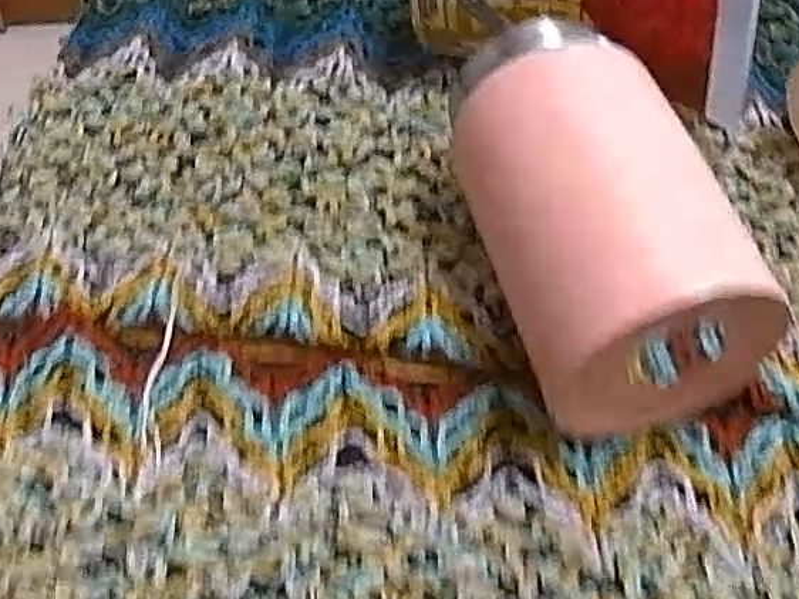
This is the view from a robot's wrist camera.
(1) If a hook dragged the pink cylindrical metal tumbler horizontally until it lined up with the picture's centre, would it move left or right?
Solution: left
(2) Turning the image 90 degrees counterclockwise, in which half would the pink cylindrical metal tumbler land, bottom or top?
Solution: top
